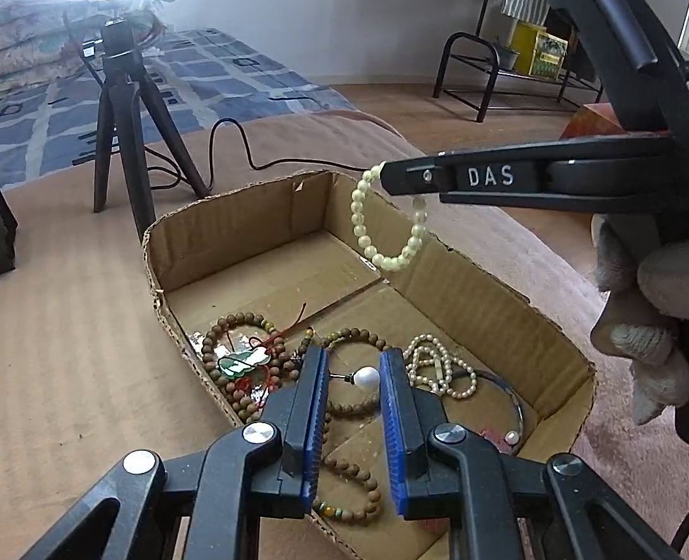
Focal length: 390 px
(1) From the camera, how far is the surface at <123, 241>? Use inches. Leave out the unit.
Solution: 12.2
(2) Range to the shallow cardboard box seen at <474, 272>? Use inches. Leave out the unit.
Solution: 9.8
(3) Of the black tripod seen at <121, 139> and the surface at <42, 393>, which one is farther from the camera?
Solution: black tripod seen at <121, 139>
(4) In this picture, how far from the camera is the surface at <573, 355>? Use inches. Leave out the unit.
Solution: 8.0
